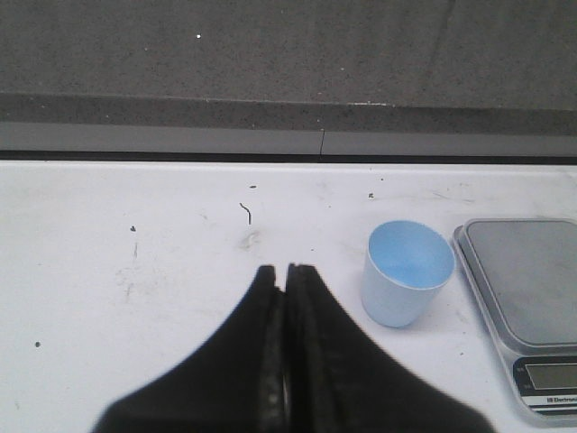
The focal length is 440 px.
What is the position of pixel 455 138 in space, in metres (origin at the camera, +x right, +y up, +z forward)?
(0.216, 0.075, 0.577)

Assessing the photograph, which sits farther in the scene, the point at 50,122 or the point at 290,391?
the point at 50,122

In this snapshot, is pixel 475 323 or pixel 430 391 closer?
pixel 430 391

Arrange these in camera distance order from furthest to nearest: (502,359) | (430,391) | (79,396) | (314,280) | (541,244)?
(541,244), (502,359), (79,396), (314,280), (430,391)

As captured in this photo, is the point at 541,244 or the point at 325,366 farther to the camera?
the point at 541,244

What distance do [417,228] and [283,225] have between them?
0.512 ft

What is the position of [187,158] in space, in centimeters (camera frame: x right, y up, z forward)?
(-13.2, 4.9, 57.5)

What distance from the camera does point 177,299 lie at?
0.427 m

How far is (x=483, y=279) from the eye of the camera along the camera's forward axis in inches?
16.81

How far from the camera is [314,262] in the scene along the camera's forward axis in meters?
0.472

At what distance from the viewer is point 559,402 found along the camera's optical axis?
0.360 meters

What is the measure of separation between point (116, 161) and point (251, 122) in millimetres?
181

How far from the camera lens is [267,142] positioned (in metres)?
0.566

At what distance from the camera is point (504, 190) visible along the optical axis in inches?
22.44

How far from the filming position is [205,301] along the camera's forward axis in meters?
0.428

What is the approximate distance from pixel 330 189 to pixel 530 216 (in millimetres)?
243

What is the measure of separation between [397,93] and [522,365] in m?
0.321

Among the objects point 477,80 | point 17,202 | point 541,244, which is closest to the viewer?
point 541,244

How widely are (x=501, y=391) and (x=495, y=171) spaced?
305 mm

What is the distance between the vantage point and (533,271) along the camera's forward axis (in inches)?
17.01

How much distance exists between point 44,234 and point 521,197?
1.844 ft

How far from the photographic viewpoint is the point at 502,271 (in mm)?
431

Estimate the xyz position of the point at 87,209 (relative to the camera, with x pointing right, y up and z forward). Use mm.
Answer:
(-228, -15, 501)
